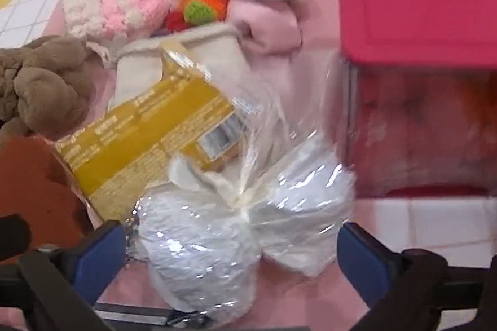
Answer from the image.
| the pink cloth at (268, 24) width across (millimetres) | 48 |
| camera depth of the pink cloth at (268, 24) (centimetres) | 28.6 |
